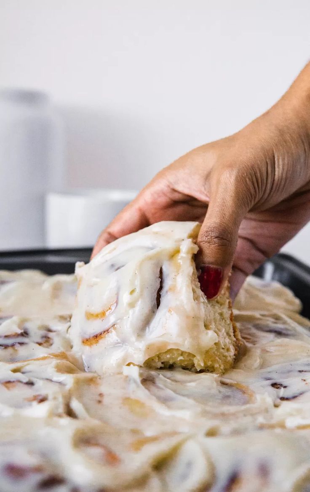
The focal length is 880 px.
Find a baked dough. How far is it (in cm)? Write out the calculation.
Position in the image: (150, 306)
Edge pixels: (77, 276), (238, 338)
Size in pixels = sqrt((238 - 77)^2 + (338 - 276)^2) = 173 px
Actual size ≈ 9.5 cm
Depth = focal length * actual size / size in pixels = 880 * 9.5 / 173 = 48.3 cm
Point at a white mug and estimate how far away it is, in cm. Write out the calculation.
Position in the image: (81, 215)
Edge pixels: (45, 231), (136, 191)
Size in pixels = sqrt((136 - 45)^2 + (231 - 191)^2) = 99 px
Actual size ≈ 9.0 cm
Depth = focal length * actual size / size in pixels = 880 * 9.0 / 99 = 80.0 cm
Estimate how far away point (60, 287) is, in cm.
63.9
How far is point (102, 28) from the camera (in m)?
0.98
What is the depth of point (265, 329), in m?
0.57
